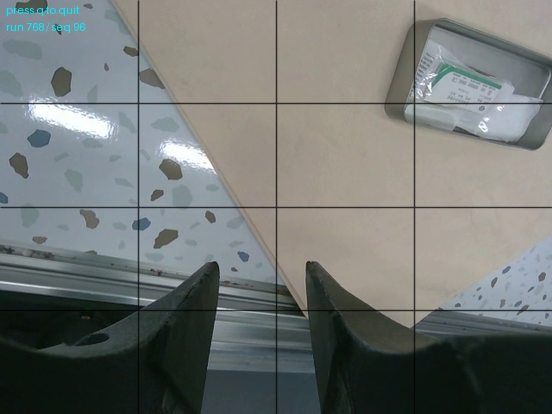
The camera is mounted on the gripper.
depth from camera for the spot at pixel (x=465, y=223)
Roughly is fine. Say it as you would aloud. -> Forty-three centimetres.
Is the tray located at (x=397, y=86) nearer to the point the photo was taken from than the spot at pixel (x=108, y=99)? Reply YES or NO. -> NO.
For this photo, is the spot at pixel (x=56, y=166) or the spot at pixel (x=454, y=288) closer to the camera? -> The spot at pixel (x=56, y=166).
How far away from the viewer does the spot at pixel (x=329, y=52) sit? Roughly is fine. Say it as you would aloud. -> Twenty-eight centimetres.
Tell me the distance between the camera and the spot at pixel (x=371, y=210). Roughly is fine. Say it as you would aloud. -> Thirty-seven centimetres.
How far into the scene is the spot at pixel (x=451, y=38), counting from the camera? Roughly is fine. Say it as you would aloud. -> Thirty-one centimetres.
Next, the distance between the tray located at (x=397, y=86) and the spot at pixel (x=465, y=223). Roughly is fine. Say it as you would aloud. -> Twenty-two centimetres.
